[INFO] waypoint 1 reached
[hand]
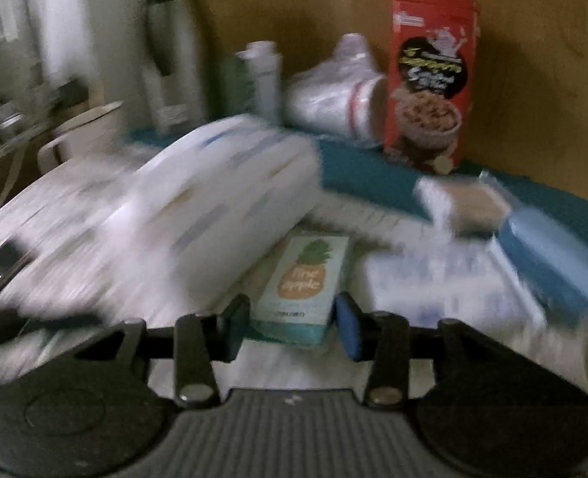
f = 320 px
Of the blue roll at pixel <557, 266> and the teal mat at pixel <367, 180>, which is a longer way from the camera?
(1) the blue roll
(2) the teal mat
2
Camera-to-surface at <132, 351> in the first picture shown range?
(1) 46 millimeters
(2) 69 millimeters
2
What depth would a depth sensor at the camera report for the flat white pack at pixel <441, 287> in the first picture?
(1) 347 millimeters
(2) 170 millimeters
2
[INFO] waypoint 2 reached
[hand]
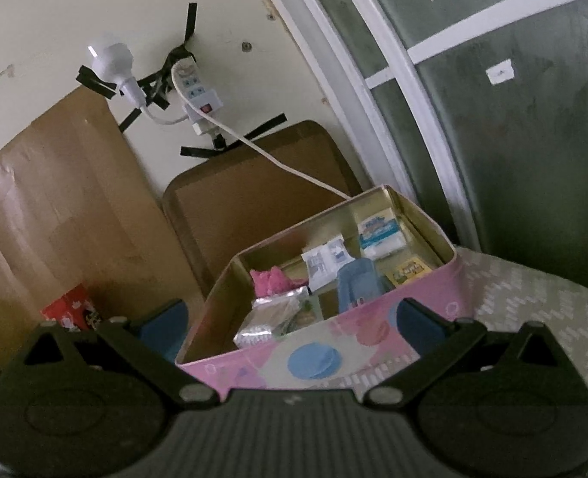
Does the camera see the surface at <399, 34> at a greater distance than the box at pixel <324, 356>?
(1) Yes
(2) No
1
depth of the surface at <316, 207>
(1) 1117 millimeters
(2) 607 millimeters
2
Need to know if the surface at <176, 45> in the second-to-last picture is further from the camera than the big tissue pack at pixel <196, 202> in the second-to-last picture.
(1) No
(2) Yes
2
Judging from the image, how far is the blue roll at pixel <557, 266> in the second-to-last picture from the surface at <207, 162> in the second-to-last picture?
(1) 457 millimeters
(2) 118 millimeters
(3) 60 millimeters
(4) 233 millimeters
4
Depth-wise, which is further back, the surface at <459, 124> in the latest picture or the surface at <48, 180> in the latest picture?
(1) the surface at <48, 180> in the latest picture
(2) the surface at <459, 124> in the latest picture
1
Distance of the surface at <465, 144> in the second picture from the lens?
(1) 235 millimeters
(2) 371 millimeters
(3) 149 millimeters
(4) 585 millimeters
2
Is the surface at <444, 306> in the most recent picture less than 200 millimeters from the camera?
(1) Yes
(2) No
2
